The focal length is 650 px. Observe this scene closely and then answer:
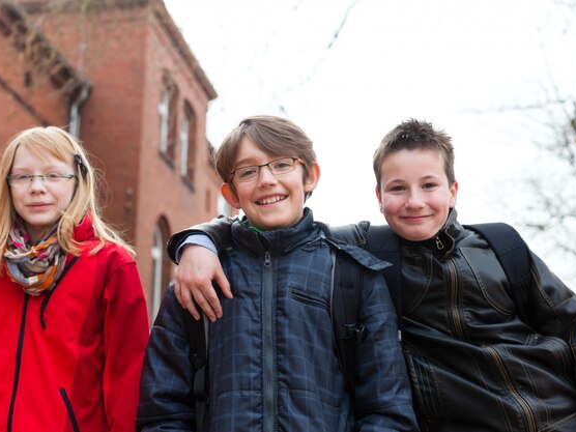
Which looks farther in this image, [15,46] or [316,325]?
[15,46]

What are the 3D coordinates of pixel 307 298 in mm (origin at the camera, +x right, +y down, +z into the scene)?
(66, 283, 2210)

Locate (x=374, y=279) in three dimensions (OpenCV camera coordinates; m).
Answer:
(0.31, 0.22, 2.29)

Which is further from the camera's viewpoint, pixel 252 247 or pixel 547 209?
pixel 547 209

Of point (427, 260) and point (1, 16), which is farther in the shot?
point (1, 16)

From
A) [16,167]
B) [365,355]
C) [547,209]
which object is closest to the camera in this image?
[365,355]

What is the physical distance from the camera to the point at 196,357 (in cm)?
223

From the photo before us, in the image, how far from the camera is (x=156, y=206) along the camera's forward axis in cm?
1565

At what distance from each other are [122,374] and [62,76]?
13.5 metres

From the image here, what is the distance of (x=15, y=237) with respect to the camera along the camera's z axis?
2.61 m

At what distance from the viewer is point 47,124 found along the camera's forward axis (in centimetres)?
1401

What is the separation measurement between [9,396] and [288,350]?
3.49 feet

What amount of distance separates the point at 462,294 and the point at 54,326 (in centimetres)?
153

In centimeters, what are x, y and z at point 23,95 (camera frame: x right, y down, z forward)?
(-521, -237, 1284)

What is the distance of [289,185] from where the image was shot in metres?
2.40

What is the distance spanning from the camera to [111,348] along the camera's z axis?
2482 mm

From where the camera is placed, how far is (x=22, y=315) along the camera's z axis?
2.50m

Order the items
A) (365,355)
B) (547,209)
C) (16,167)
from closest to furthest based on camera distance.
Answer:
(365,355)
(16,167)
(547,209)

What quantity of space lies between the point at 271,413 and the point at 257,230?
2.17ft

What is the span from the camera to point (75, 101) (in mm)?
14979

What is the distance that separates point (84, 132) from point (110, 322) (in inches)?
528

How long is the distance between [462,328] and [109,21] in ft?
30.9

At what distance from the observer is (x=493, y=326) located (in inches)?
90.9
